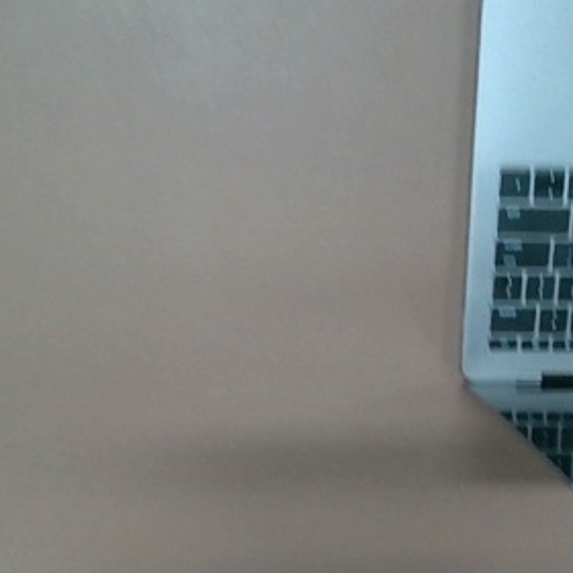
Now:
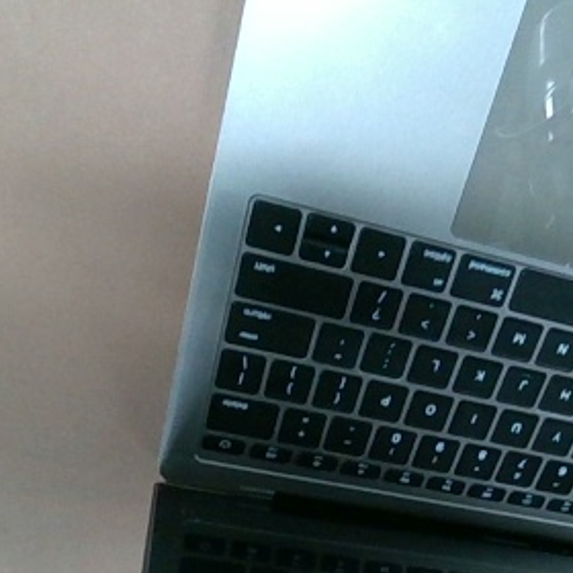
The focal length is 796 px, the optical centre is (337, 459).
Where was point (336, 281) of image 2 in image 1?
[559, 213]
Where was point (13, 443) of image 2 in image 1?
[363, 375]
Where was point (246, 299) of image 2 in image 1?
[505, 239]
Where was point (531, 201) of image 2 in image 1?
out of view
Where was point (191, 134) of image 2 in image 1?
[455, 140]
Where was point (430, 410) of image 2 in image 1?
out of view
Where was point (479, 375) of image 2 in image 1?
out of view
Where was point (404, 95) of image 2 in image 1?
out of view
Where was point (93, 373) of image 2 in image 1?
[410, 312]
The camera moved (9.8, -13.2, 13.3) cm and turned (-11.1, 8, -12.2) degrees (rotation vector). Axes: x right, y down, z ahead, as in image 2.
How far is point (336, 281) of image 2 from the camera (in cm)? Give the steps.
In image 1: (559, 213)
Lens distortion: small
Corrected for the turn = (559, 213) rotated by (11.1, -8, 12.2) degrees = (521, 89)
Parallax in y = 89 - 281 = -192 px
Pixels from centre = 89 - 459 = -370 px
Depth = (focal length · move down - pixels from centre · move ahead) / parallax = (796 · (-13.2) - (-370) · 13.3) / (-192) = (-10507.2 - (-4921)) / (-192) = -5586.2 / (-192) = 29.1 cm
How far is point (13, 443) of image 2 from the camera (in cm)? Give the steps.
In image 1: (363, 375)
Lens distortion: small
Corrected for the turn = (363, 375) rotated by (11.1, -8, 12.2) degrees = (286, 210)
Parallax in x = 286 - 13 = 273 px
Pixels from centre = 286 - 337 = -51 px
Depth = (focal length · move right - pixels from centre · move ahead) / parallax = (796 · 9.8 - (-51) · 13.3) / 273 = (7800.8 - (-678.3)) / 273 = 8479.1 / 273 = 31.1 cm
